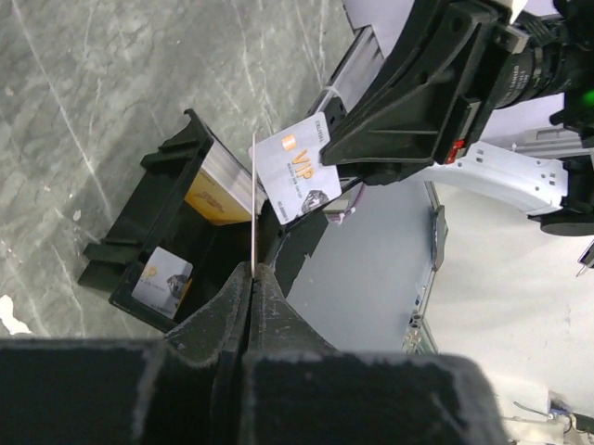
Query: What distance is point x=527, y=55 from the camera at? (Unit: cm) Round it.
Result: The depth is 26cm.
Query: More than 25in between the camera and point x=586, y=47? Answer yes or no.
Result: no
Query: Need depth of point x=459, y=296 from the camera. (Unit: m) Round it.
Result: The camera is 1.56m from point x=459, y=296.
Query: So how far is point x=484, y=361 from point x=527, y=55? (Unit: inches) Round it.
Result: Roughly 78in.
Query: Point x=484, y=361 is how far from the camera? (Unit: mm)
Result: Maybe 1932mm.
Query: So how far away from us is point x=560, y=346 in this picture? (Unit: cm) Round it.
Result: Its depth is about 160cm.
